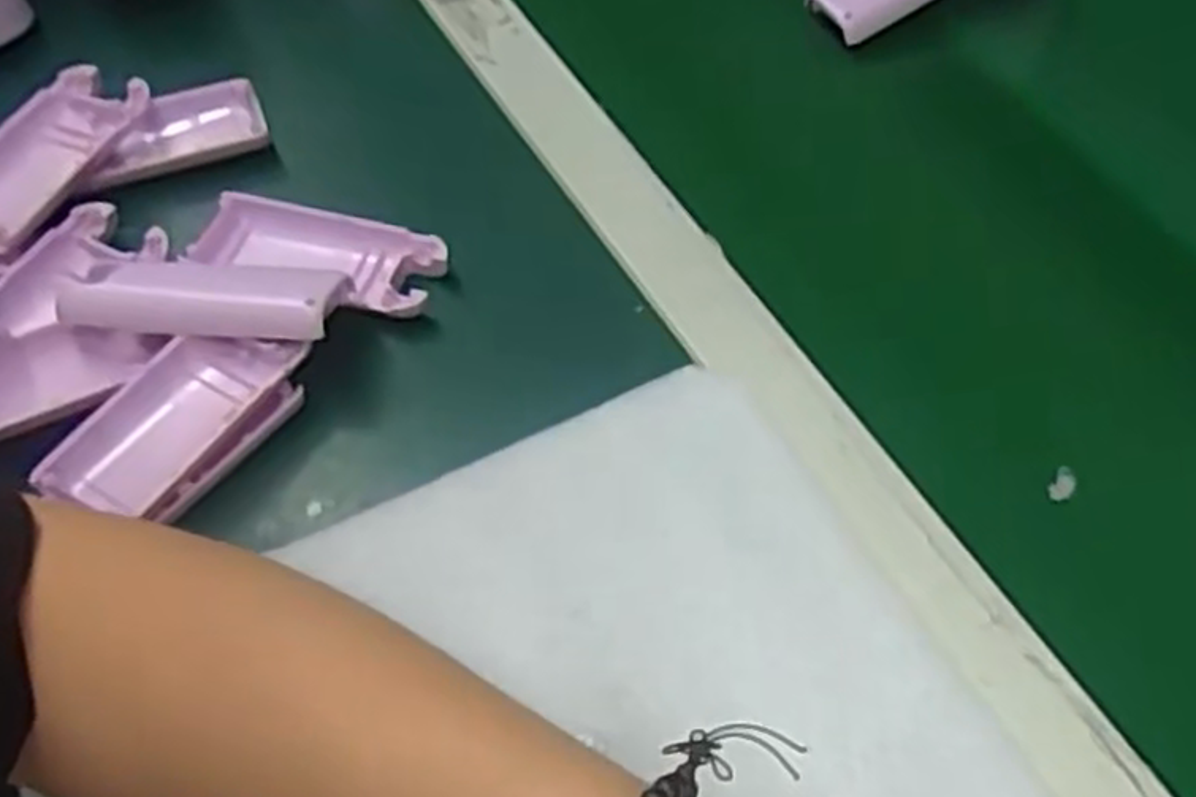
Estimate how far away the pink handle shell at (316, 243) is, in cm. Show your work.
Edge pixels: (211, 218), (445, 276)
Real span ≈ 10.4 cm
Span in pixels = √((445 − 211)² + (276 − 218)²) = 241 px
Focal length ≈ 1090 px
Distance = focal length × real span ÷ span in pixels = 1090 × 10.4 ÷ 241 = 47.0 cm
